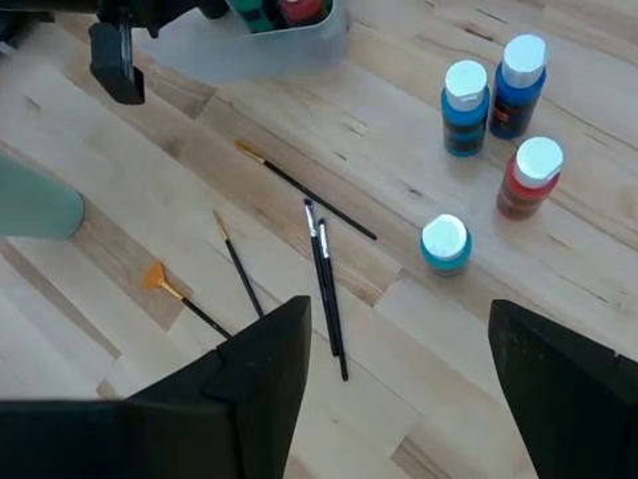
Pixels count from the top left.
[INFO] depth of the red paint bottle @ (531, 177): 26.0 centimeters
[INFO] the red paint bottle @ (531, 177) left/right of gripper: right
